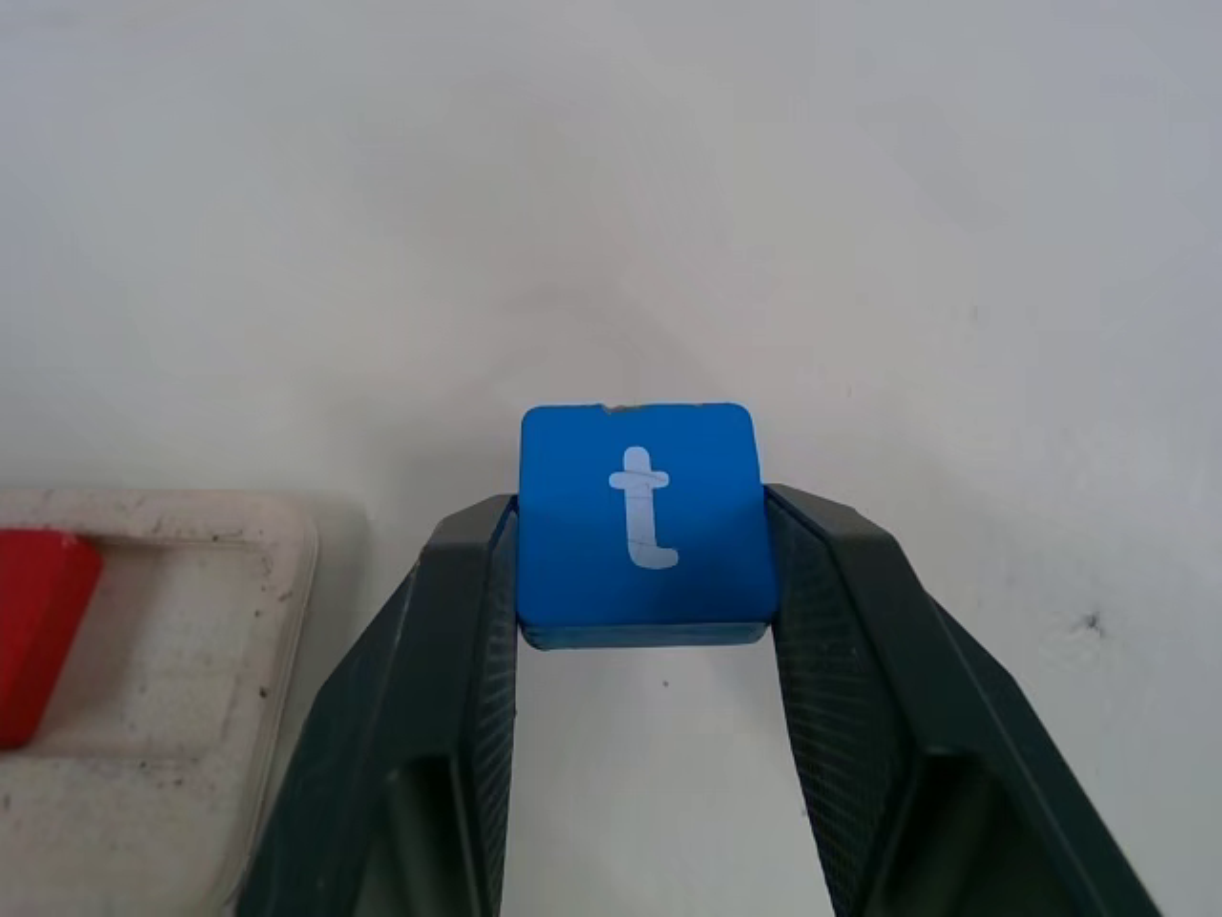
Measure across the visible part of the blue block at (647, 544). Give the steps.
True span ≈ 3.2 cm
Edges: (647, 405), (647, 644)
Span in the image = 644 − 405 = 239 px
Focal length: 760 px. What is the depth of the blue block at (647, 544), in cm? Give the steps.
Depth = focal length × true span ÷ span in the image = 760 × 3.2 ÷ 239 = 10.2 cm
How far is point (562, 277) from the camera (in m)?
0.16
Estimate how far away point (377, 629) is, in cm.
6.9
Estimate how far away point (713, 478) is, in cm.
9.9
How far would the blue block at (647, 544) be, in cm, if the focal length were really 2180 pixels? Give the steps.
Depth = focal length × true span ÷ span in the image = 2180 × 3.2 ÷ 239 = 29.2 cm
